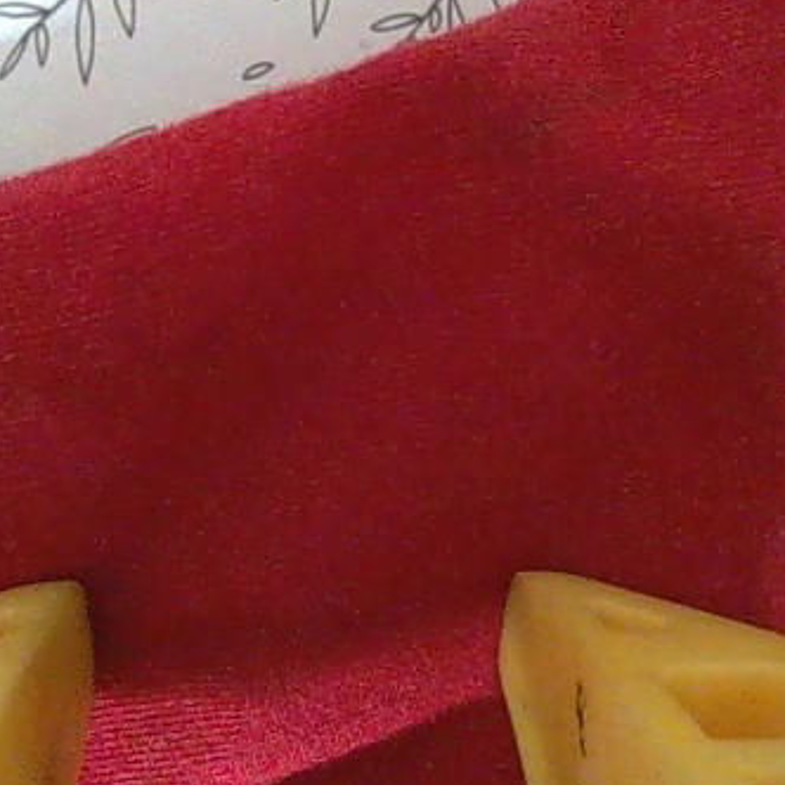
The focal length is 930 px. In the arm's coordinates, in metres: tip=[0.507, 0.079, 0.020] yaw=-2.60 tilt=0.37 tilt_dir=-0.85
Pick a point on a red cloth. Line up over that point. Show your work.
Red cloth: pixel (632, 282)
Spot straight below the gripper: (302, 620)
Gap right in the image ≈ 0.031 m
Gap up in the image ≈ 0.034 m
Image right, in the arm's axes = (cos(yaw), sin(yaw)) = (cos(-2.60), sin(-2.60)) = (-0.857, -0.516)
Image up, in the arm's axes = (-sin(yaw), cos(yaw)) = (0.516, -0.857)
Move = gap right × image right + gap up × image up = 0.031 × (-0.857, -0.516) + 0.034 × (0.516, -0.857) = (-0.009, -0.045) m
Goal = tip + move = (0.507, 0.079) + (-0.009, -0.045) = (0.498, 0.034) m
Distance to move = √((-0.009)² + (-0.045)²) = 0.046 m
Lined up before the move (within 0.02 m)? 0.046 ≥ 0.02, so no
